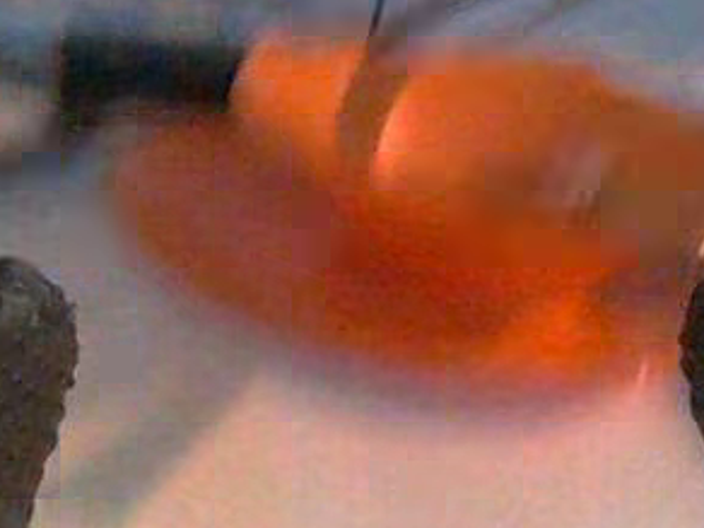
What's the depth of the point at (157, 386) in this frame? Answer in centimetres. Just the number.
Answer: 27.3
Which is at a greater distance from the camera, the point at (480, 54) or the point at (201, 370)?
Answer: point at (480, 54)
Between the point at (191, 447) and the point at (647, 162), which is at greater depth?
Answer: point at (647, 162)
